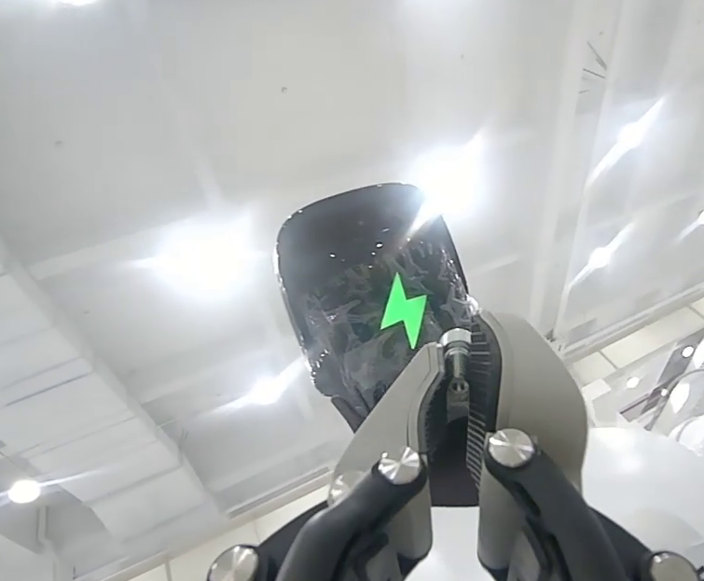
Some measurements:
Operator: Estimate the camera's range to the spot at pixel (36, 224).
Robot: Looks like 290.3 cm.
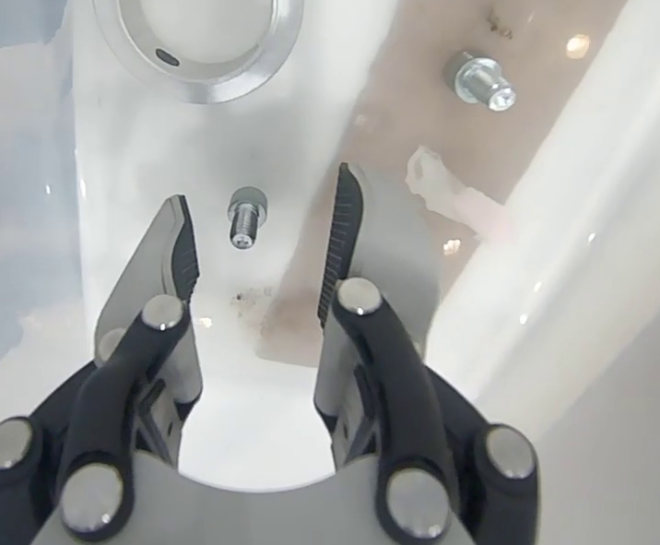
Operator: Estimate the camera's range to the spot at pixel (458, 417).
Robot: Looks like 8.3 cm.
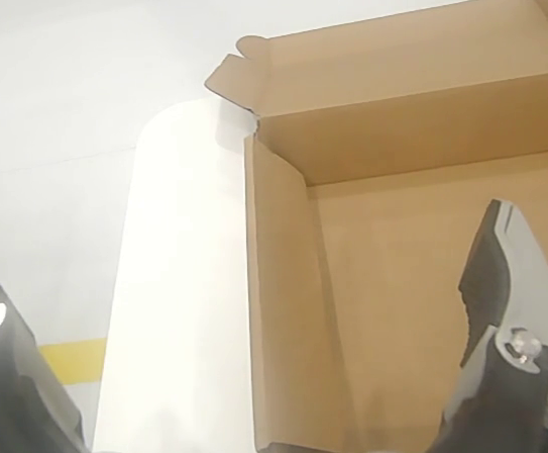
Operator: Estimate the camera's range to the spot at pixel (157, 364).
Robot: Looks like 34.0 cm.
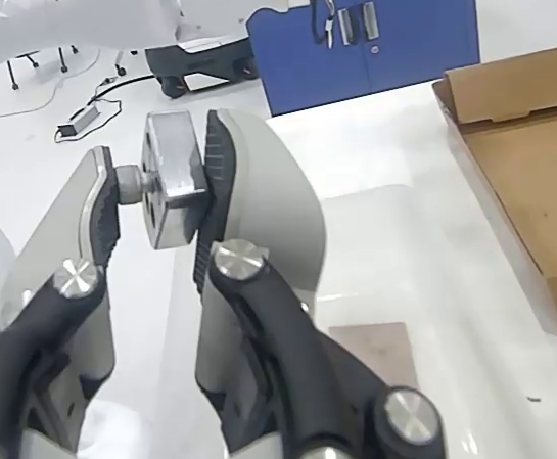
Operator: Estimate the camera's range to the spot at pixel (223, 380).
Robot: Looks like 10.0 cm.
